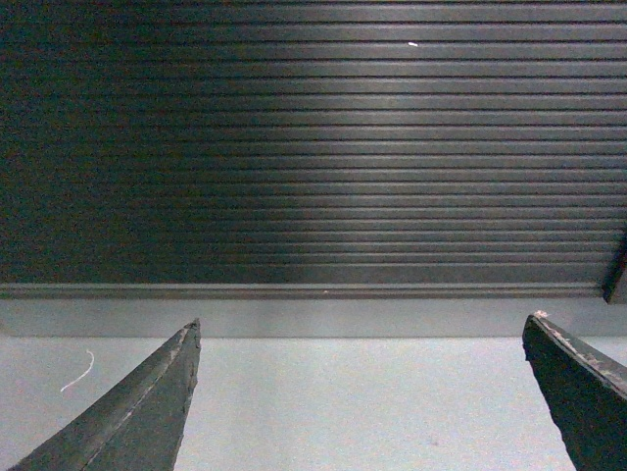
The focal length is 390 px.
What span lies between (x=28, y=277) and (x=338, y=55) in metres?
0.674

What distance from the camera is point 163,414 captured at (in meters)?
0.081

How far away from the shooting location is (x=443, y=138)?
0.610 metres

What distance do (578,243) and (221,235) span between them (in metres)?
0.629

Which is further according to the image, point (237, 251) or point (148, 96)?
point (237, 251)

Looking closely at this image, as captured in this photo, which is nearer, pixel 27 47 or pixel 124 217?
pixel 27 47

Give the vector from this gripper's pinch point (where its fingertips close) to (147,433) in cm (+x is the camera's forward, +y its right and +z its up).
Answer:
(-2.5, -4.2, -1.4)

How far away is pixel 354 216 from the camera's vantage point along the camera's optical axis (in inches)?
26.68

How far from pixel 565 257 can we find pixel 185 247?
683mm

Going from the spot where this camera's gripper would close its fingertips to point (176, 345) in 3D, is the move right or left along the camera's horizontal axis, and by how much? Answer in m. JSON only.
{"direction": "left", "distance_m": 0.041}

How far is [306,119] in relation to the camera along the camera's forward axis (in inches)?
23.36

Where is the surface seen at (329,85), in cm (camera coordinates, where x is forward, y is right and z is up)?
(57.0, 1.2, 22.8)

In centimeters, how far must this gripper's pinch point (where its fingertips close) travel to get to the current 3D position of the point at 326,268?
63.2

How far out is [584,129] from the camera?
0.598m

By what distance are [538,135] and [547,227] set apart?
0.167 m

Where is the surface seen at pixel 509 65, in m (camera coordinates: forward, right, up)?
(0.559, 0.267, 0.253)

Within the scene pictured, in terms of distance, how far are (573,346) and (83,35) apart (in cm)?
66.2

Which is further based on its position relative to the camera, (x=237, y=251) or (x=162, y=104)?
(x=237, y=251)

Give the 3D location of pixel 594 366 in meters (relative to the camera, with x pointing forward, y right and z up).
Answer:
(0.077, 0.053, -0.024)

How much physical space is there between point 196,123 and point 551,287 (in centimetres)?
69.2

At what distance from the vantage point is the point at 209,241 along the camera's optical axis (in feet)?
2.300

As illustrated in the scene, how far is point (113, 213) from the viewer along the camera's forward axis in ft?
2.200

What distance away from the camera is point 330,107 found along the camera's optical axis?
0.585 metres

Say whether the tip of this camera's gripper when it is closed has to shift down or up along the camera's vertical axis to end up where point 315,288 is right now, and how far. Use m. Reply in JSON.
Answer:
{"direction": "down", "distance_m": 0.062}

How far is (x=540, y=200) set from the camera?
660 mm
